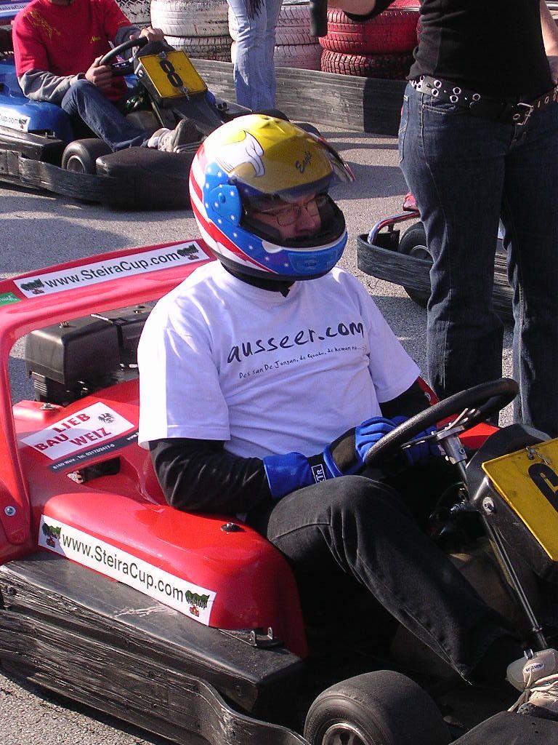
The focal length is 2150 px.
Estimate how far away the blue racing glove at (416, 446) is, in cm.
416.8
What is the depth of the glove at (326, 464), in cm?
401.9
